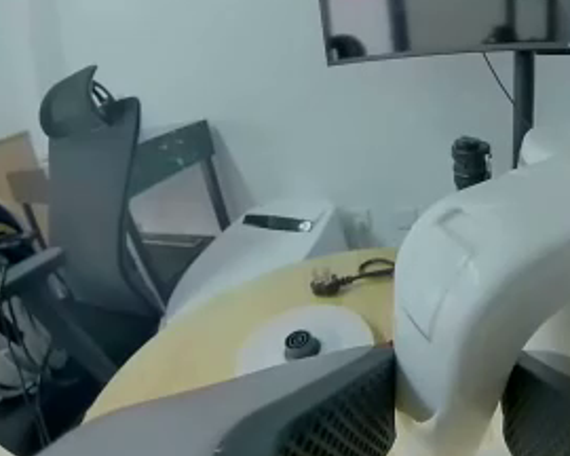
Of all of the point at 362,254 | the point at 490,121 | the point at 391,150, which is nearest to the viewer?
the point at 362,254

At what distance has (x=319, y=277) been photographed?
1.380 ft

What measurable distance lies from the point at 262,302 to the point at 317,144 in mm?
828

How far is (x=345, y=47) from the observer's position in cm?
70.8

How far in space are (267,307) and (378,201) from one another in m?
0.826

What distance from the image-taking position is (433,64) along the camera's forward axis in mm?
824

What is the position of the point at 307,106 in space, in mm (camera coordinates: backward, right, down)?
(-1102, 58, -422)

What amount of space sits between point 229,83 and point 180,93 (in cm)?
25.2

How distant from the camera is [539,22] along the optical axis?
34.1cm

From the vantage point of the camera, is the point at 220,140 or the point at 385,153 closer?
the point at 385,153

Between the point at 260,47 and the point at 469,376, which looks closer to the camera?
the point at 469,376

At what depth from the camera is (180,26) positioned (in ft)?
3.908

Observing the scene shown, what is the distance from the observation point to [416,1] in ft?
1.666

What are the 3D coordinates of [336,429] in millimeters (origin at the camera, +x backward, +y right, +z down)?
(-83, 10, 55)

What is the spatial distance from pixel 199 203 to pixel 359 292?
3.936 ft

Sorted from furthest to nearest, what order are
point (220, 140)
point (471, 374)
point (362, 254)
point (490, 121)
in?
point (220, 140) → point (490, 121) → point (362, 254) → point (471, 374)

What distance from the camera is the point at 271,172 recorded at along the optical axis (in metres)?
1.305

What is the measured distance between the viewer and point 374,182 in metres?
1.119

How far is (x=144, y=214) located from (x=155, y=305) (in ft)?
2.716

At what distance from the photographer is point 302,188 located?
4.179 feet

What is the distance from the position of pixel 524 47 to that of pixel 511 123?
498mm

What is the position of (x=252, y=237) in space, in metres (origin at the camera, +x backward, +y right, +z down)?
(-1.113, -0.106, 0.031)

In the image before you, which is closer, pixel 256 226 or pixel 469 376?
pixel 469 376
